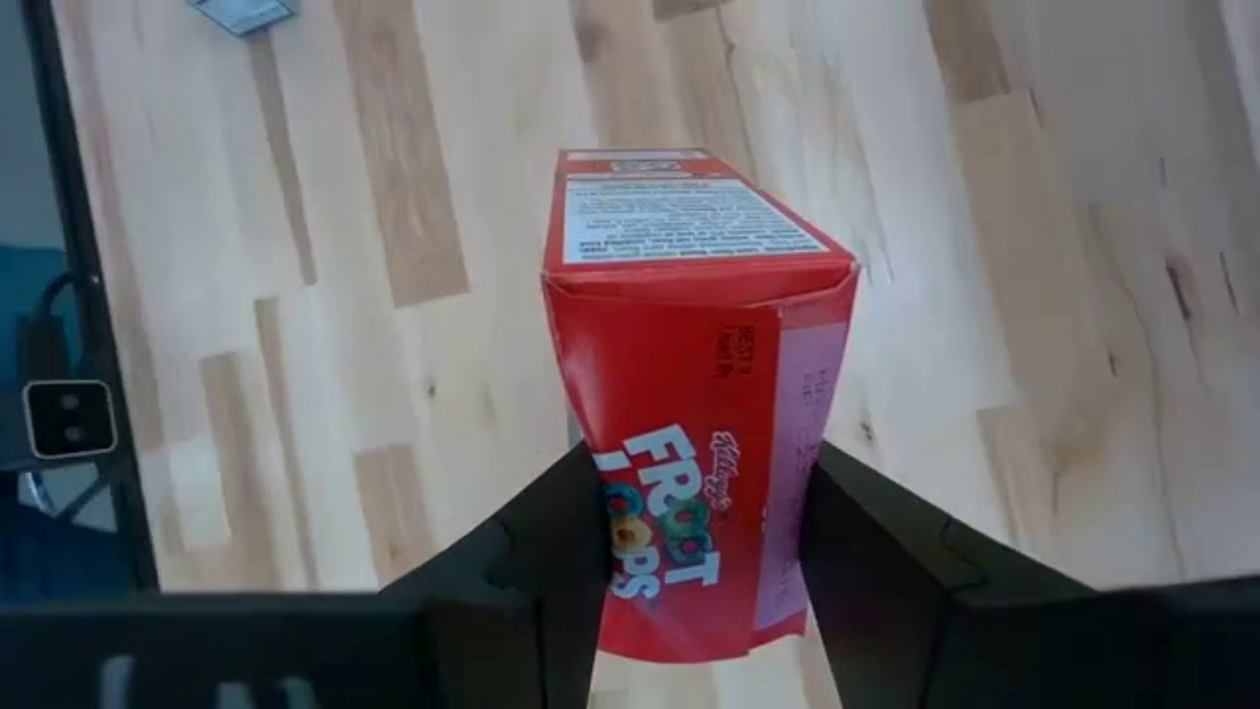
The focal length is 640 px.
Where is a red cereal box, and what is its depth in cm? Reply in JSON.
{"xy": [697, 286], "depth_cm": 8.1}
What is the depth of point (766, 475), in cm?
9.2
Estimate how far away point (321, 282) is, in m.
0.37
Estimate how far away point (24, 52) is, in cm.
39.5
